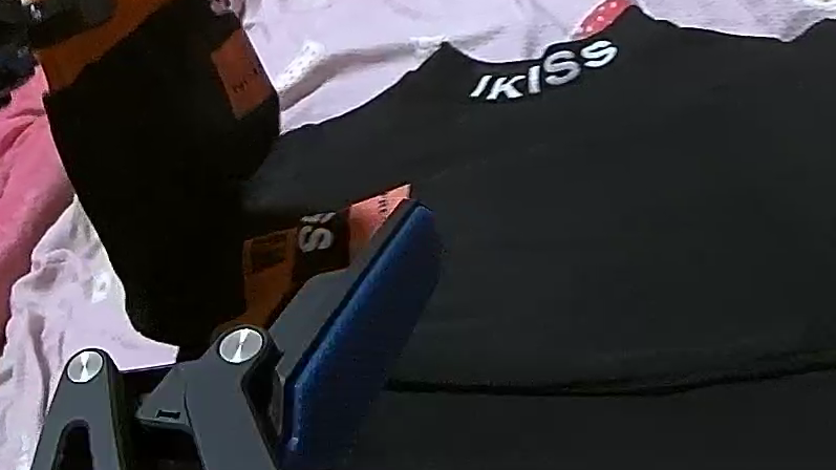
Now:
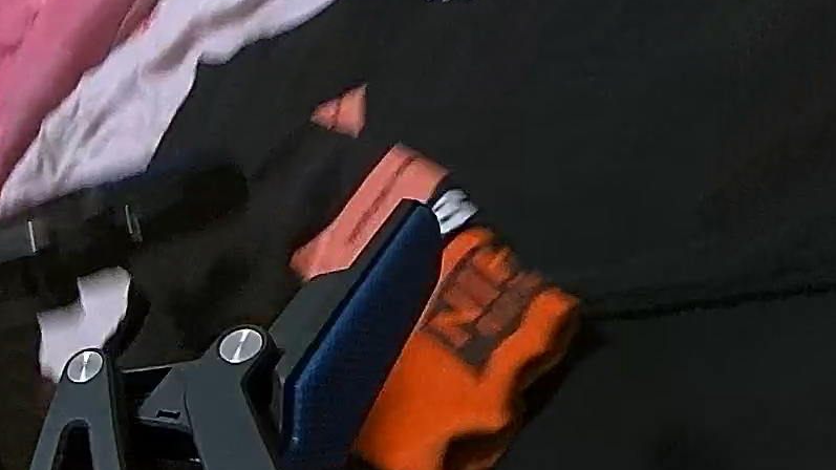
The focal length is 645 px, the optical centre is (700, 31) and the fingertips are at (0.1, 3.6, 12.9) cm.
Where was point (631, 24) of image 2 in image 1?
[664, 130]
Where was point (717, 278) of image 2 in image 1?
[741, 358]
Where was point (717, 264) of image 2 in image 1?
[741, 346]
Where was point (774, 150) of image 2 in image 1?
[793, 245]
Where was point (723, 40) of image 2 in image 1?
[748, 146]
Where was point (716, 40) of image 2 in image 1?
[742, 146]
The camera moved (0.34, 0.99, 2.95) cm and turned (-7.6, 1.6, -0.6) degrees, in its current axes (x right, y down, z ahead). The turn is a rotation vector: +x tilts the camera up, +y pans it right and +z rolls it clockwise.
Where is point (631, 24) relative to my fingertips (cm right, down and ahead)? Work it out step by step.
In image 1: (664, 130)
Lens distortion: too large to triangulate
Estimated depth ≈ 27.7 cm
Right of the camera = (x − centre x) × depth / focal length = (631 − 700) × 27.7 / 645 = -3.0 cm
Down from the camera = (y − centre y) × depth / focal length = (24 − 31) × 27.7 / 645 = -0.3 cm
From the fingertips = (right, down, depth) − fingertips = (-3.0, -0.3, 27.7) − (0.1, 3.6, 12.9) = (-3.1, -3.9, 14.8) cm
If I closed now, would that point be between the fingertips? no
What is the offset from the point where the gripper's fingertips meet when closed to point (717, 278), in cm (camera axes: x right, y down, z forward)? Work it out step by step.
In image 1: (741, 358)
Lens distortion: too large to triangulate
Estimated depth ≈ 19.0 cm
Right of the camera ≈ 0.6 cm
Down from the camera ≈ 7.7 cm
From the fingertips = (right, down, depth) − fingertips = (0.6, 7.7, 19.0) − (0.1, 3.6, 12.9) = (0.5, 4.1, 6.1) cm
If I closed now, would that point be between the fingertips? no
